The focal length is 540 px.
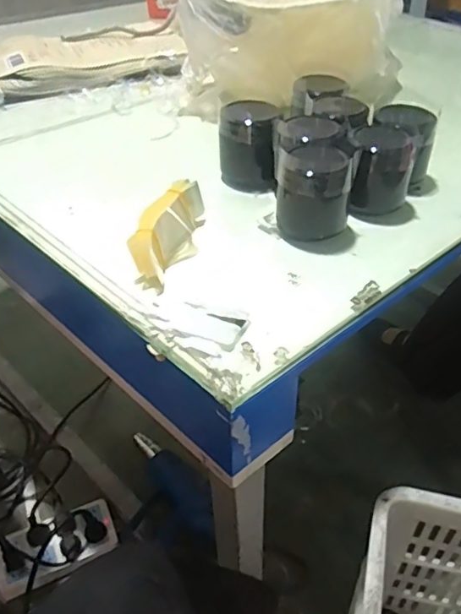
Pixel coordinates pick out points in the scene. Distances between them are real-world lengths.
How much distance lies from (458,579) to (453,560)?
5.1cm

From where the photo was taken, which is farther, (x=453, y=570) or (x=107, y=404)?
(x=107, y=404)

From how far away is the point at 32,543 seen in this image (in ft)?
2.871

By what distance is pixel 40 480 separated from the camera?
3.257 feet

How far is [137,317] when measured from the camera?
432 mm

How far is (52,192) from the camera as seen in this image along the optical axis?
736mm

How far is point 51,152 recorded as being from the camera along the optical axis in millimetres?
706

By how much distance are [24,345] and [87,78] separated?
67.4 cm

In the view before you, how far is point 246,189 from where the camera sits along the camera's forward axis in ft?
1.935

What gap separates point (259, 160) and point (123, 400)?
711mm

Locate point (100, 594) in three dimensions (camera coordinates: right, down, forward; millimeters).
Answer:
(-105, 232, 428)

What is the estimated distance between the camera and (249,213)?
1.823 ft

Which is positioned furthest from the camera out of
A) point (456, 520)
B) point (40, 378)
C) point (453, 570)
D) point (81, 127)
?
point (40, 378)

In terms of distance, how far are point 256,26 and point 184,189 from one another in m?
0.265

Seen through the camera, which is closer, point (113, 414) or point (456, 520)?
point (456, 520)

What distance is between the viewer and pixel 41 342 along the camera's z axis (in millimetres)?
1269

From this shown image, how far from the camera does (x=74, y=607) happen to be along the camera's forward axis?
1.400 ft

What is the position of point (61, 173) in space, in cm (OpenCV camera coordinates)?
(-21.2, -16.6, 72.6)

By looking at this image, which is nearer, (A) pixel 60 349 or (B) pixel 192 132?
(B) pixel 192 132

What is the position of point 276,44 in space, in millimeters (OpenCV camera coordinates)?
(57, -314, 682)

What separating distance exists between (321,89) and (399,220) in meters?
0.191

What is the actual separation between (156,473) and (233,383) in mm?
631

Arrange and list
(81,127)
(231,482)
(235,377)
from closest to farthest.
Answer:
(235,377), (231,482), (81,127)
